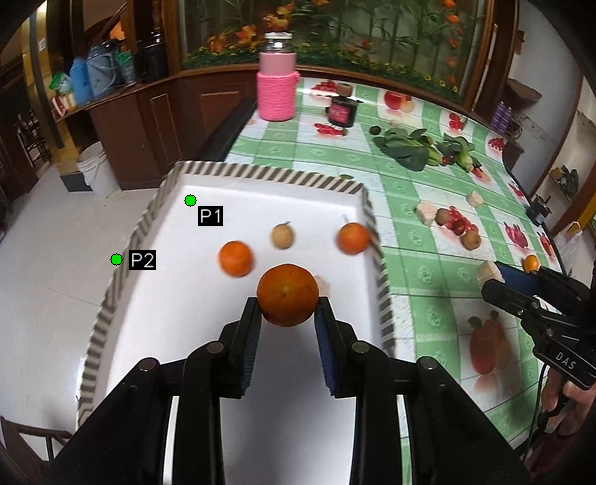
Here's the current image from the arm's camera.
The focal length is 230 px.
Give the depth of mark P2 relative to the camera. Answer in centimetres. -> 105.1 cm
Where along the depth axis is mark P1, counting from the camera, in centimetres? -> 25.2 cm
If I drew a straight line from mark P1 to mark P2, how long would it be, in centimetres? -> 118.7 cm
